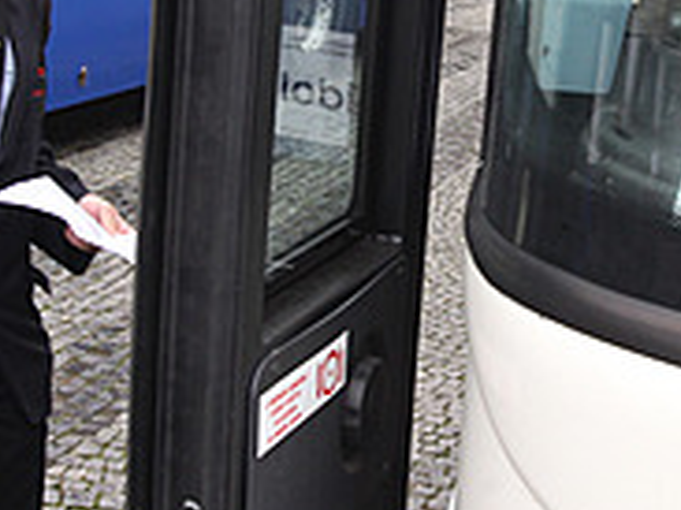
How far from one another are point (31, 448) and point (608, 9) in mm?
1695

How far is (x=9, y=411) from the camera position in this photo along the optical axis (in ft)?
9.07

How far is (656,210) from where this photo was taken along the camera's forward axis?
1344 mm

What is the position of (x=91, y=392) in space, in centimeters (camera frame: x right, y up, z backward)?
(-78, -44, -514)

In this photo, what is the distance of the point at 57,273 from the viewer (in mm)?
6523

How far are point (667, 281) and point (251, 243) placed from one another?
17.3 inches

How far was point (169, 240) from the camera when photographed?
1564 mm

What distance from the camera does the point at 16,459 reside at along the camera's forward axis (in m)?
2.81

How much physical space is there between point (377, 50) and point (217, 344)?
1.89 feet

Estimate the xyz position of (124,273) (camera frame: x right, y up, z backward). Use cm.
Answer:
(-86, -7, -651)

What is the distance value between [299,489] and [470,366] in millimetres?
268

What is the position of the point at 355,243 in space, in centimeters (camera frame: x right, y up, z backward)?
(2, 1, -205)

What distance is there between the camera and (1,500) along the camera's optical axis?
2821 mm

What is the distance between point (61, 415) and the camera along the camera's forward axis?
16.3 feet

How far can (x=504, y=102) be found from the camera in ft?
5.32

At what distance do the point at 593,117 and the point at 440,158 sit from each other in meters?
7.03

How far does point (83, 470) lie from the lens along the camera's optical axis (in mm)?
4563

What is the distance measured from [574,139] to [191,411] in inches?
18.6
